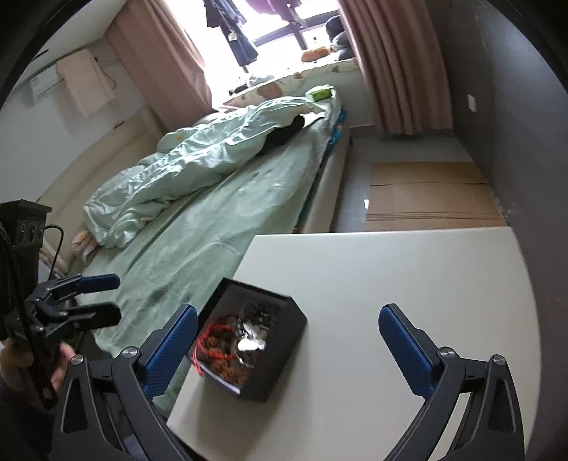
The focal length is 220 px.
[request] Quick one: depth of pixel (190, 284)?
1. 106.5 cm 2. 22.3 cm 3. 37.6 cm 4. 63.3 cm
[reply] 3.
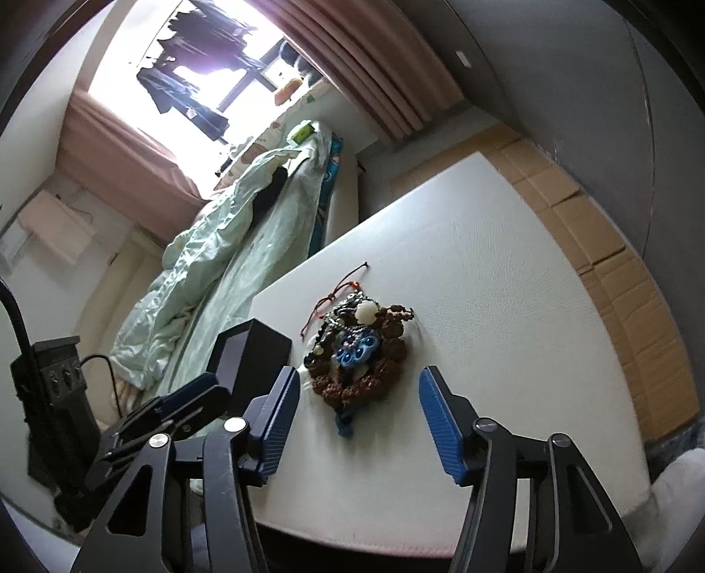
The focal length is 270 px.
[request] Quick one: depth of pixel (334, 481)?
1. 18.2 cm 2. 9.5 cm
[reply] 1.
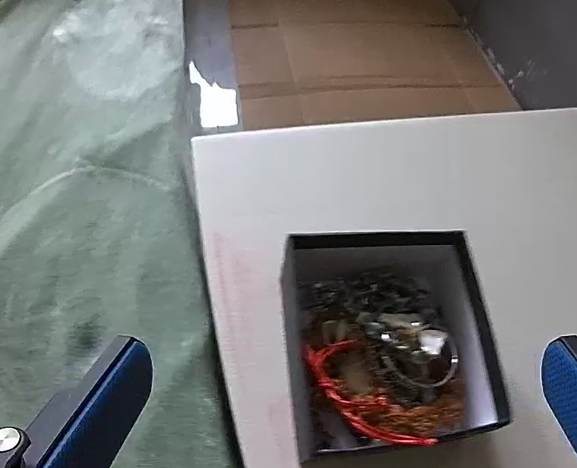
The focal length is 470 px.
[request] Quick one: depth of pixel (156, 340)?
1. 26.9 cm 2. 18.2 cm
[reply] 1.
